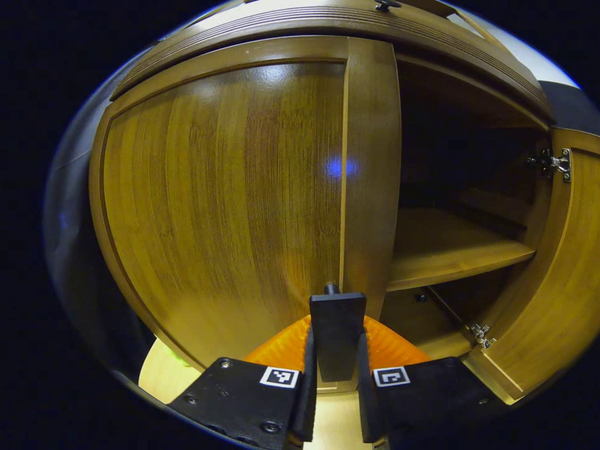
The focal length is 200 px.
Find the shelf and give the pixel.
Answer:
[450, 247]

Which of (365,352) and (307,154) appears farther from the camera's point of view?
(307,154)

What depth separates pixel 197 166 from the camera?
0.385ft

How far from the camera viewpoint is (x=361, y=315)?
0.09 metres

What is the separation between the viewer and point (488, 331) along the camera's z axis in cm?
19.0

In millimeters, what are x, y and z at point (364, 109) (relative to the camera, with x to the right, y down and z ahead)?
(33, -76, 93)

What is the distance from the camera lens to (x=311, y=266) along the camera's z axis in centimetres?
13.6

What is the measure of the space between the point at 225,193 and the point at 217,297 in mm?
99

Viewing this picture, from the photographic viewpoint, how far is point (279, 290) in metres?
0.14

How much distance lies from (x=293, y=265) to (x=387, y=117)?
0.12 m

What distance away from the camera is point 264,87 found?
0.319ft

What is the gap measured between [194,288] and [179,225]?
0.211ft

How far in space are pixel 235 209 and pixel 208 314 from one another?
0.12m

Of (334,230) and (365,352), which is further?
(334,230)

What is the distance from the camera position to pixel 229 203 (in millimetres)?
125

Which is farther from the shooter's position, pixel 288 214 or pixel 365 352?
pixel 288 214

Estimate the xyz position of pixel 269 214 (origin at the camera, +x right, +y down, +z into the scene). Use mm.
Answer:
(-20, -7, 126)

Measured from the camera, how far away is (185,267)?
0.475 ft
